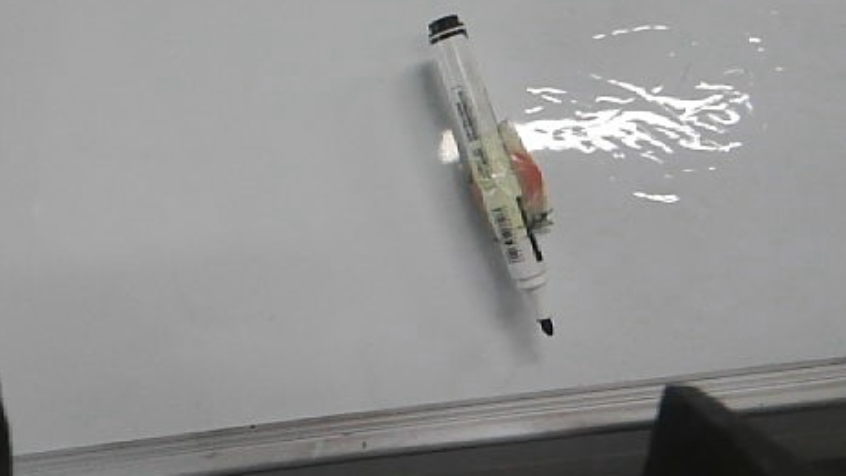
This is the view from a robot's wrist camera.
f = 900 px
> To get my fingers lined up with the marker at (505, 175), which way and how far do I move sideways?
Just about 7.4 cm to the right.
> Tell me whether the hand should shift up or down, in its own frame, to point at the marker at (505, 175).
Move the gripper down.
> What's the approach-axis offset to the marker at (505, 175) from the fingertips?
About 24.2 cm.
